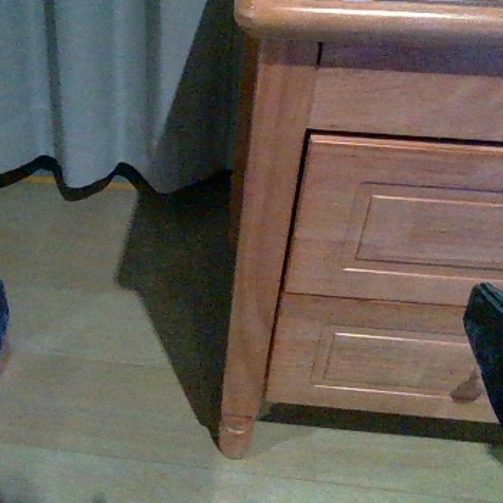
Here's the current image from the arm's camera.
The drawer seen at 410,223 closer than 70 cm to the fingertips? Yes
